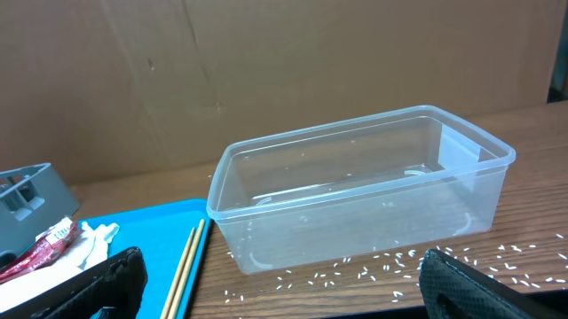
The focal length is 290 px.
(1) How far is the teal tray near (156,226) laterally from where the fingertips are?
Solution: left by 20.3 cm
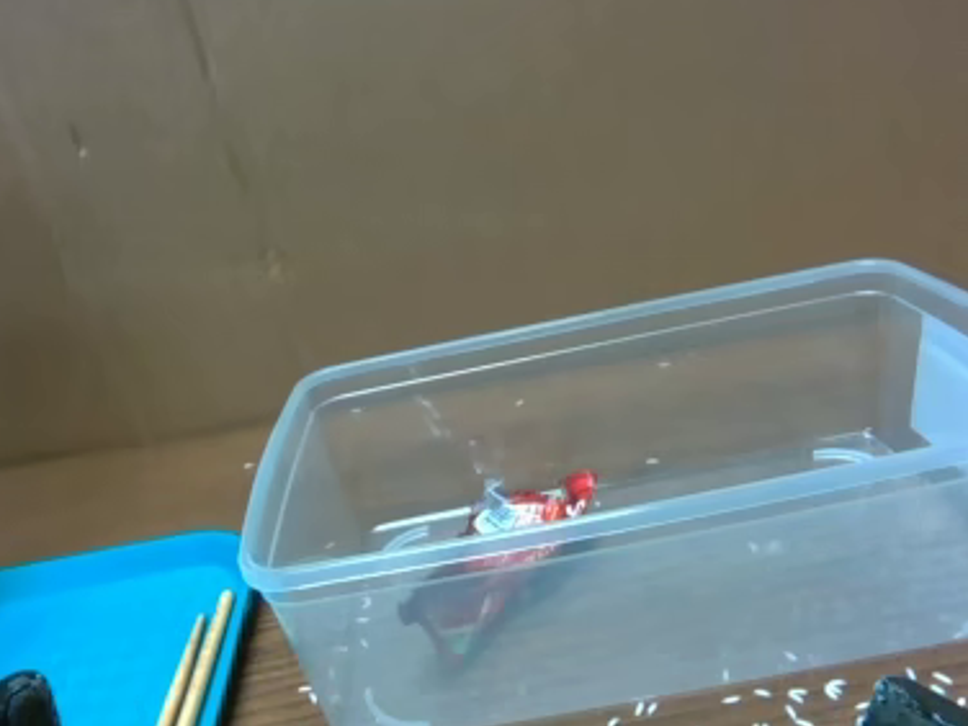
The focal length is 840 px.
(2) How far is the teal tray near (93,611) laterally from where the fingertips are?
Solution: left by 20.3 cm
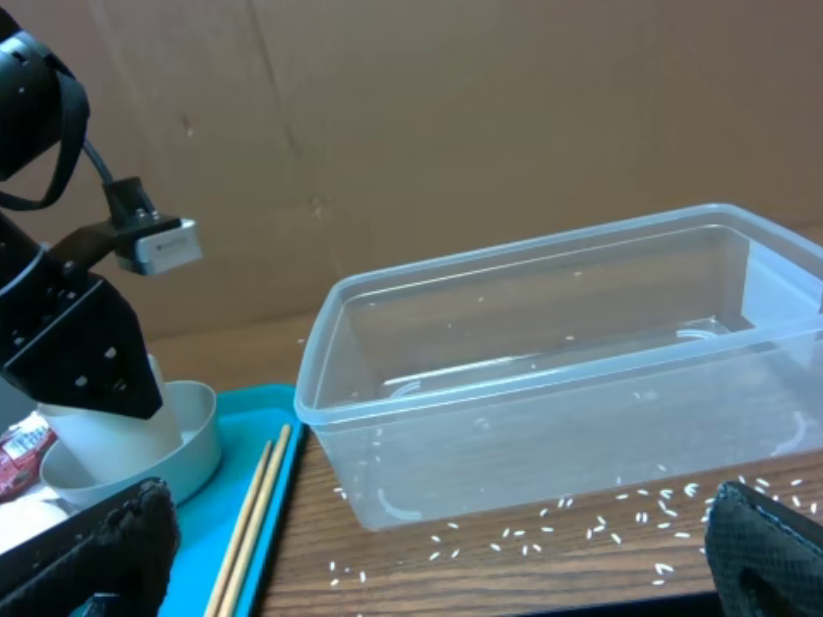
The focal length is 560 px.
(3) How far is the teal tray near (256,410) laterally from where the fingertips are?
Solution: left by 16.0 cm
